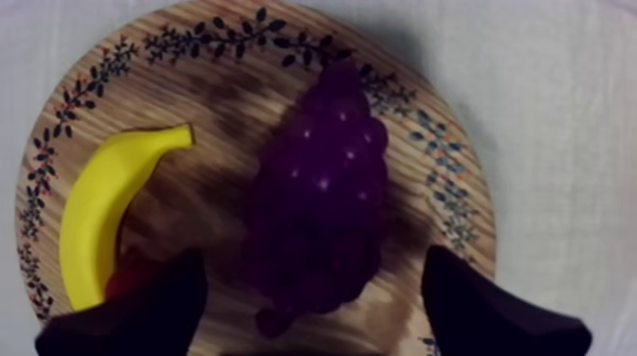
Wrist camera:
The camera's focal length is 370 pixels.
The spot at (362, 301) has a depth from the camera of 19.6 cm.
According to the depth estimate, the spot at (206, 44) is 17.1 cm from the camera.
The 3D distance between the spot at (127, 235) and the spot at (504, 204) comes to 21.9 cm.
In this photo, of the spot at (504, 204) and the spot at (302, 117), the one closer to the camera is the spot at (302, 117).
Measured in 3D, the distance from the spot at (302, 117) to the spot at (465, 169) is 8.9 cm.
